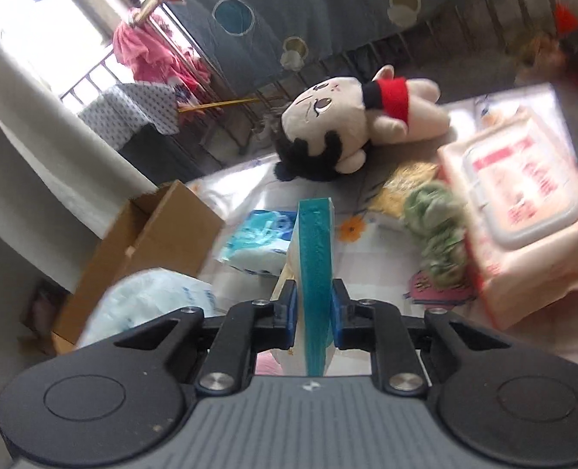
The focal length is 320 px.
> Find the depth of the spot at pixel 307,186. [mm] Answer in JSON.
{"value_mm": 470}
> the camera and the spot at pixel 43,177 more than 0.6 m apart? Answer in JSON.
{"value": true}
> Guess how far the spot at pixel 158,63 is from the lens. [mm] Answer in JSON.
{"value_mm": 1651}
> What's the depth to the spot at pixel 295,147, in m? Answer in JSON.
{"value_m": 0.386}
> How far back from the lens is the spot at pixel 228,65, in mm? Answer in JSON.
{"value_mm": 1593}
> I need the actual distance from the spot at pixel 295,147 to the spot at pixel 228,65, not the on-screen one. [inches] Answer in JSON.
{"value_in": 59.1}
